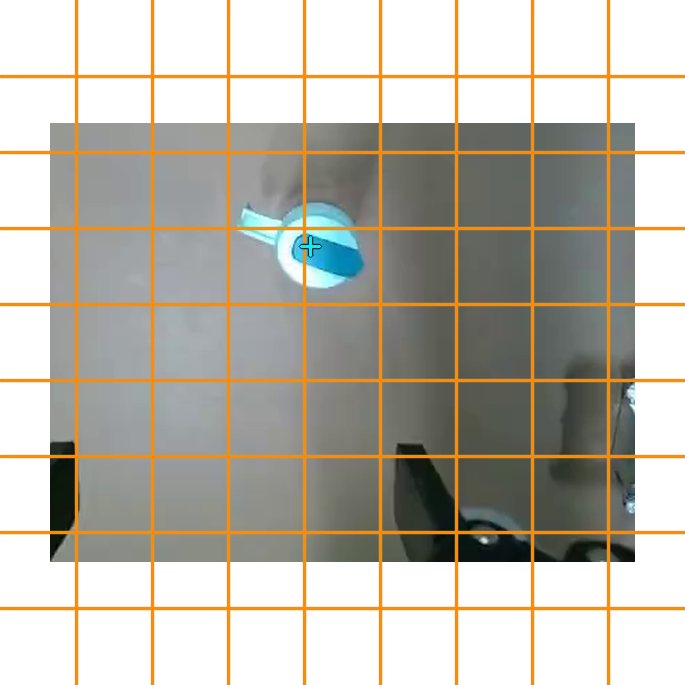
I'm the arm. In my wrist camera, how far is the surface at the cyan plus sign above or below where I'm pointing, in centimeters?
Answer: up 4.2 cm
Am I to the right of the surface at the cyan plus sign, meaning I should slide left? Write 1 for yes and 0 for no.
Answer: 0
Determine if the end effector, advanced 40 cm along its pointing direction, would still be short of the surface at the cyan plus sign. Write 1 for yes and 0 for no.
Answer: 0
